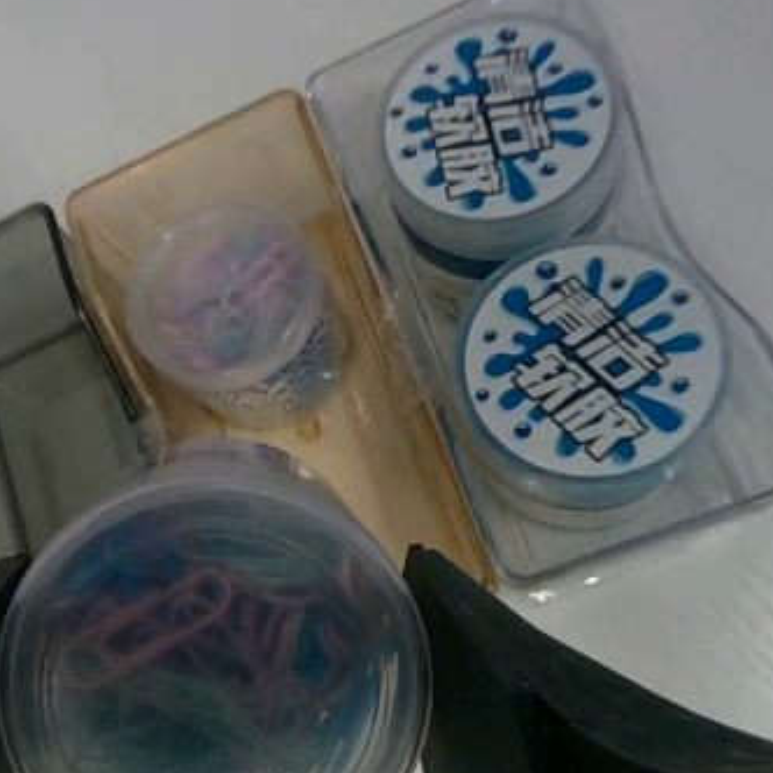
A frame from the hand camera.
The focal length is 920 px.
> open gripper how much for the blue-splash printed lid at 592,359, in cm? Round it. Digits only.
6
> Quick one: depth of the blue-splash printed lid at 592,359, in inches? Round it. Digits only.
8
